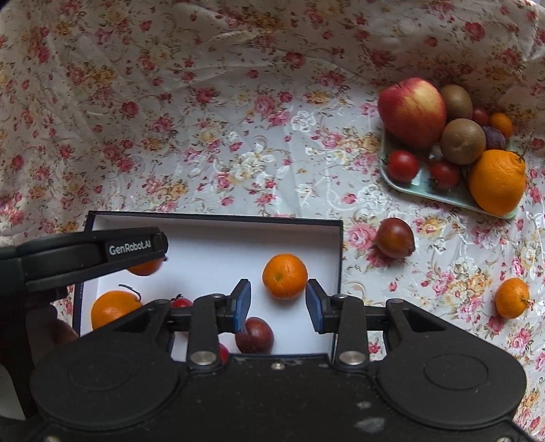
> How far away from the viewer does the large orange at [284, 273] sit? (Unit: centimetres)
20.9cm from the camera.
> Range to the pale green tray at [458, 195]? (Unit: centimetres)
Estimated at 22.0cm.
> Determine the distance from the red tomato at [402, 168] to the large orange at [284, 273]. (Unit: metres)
Somewhere around 0.150m.
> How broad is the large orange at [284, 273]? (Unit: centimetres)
About 3.7cm across.
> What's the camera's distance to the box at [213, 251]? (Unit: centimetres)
Maybe 25.9cm.
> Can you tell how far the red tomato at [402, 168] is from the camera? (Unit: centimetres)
Depth: 22.3cm.
